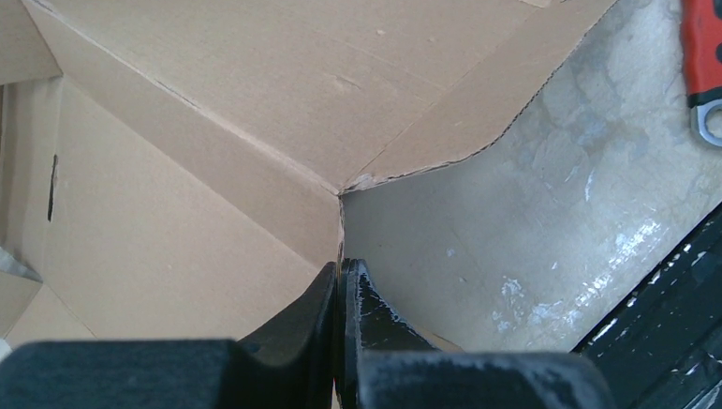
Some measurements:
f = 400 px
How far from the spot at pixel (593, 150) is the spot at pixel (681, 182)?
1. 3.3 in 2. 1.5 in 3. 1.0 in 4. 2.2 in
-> 4
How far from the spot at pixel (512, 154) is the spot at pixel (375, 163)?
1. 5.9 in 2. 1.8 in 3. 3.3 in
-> 1
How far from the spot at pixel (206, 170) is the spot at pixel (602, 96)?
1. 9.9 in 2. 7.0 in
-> 1
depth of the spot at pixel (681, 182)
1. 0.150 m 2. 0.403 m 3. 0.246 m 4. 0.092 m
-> 3
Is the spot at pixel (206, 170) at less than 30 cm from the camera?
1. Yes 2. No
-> 1
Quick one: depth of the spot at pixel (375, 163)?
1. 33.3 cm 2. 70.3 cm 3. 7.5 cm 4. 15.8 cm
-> 4
